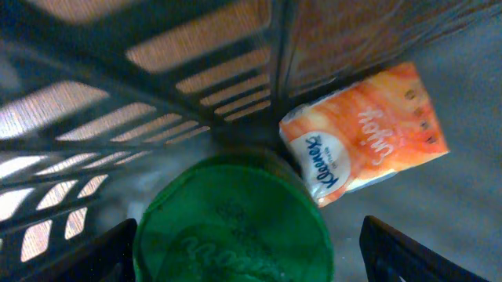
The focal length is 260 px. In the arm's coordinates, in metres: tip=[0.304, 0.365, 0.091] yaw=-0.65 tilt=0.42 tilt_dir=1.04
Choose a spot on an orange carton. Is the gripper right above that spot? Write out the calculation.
Orange carton: at (365, 134)
Spot straight below the gripper: (249, 231)
Offset right in the image ≈ 0.056 m
Offset up in the image ≈ 0.037 m
Image right, in the arm's axes = (cos(yaw), sin(yaw)) = (cos(-0.65), sin(-0.65)) = (0.796, -0.605)
Image up, in the arm's axes = (-sin(yaw), cos(yaw)) = (0.605, 0.796)
Move = offset right × image right + offset up × image up = 0.056 × (0.796, -0.605) + 0.037 × (0.605, 0.796) = (0.067, -0.004) m
Target = tip + move = (0.304, 0.365) + (0.067, -0.004) = (0.371, 0.361) m
Length of the move = √(0.067² + (-0.004)²) = 0.067 m
Lined up (within 0.02 m)? 0.067 ≥ 0.02, so no
